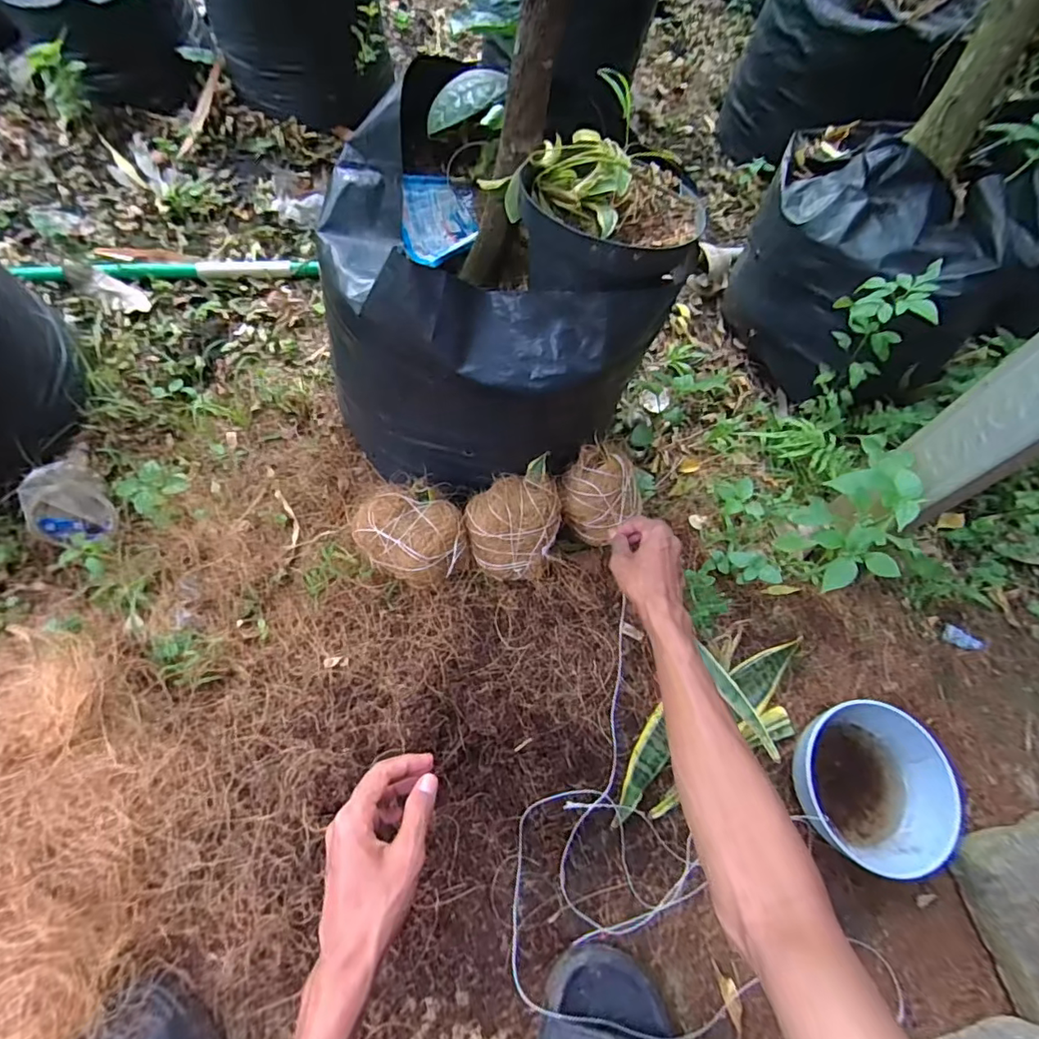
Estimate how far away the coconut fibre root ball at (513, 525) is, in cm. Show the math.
Opposite edges: (533, 461), (533, 579)
Actual size ≈ 12.8 cm
Size in pixels = 579 - 461 = 118 px
Focal length ≈ 550 px
Depth = focal length * actual size / size in pixels = 550 * 12.8 / 118 = 59.7 cm
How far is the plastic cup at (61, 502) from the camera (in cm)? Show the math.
Opposite edges: (24, 518), (105, 488)
Actual size ≈ 9.2 cm
Size in pixels = sqrt((105 - 24)^2 + (518 - 488)^2) = 86 px
Depth = focal length * actual size / size in pixels = 550 * 9.2 / 86 = 58.8 cm
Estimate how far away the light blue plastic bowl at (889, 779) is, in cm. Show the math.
Opposite edges: (879, 701), (879, 877)
Actual size ≈ 17.3 cm
Size in pixels = 877 - 701 = 176 px
Depth = focal length * actual size / size in pixels = 550 * 17.3 / 176 = 54.1 cm
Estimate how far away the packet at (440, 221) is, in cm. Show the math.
Opposite edges: (436, 176), (436, 268)
Actual size ≈ 9.2 cm
Size in pixels = 268 - 176 = 92 px
Depth = focal length * actual size / size in pixels = 550 * 9.2 / 92 = 55.0 cm
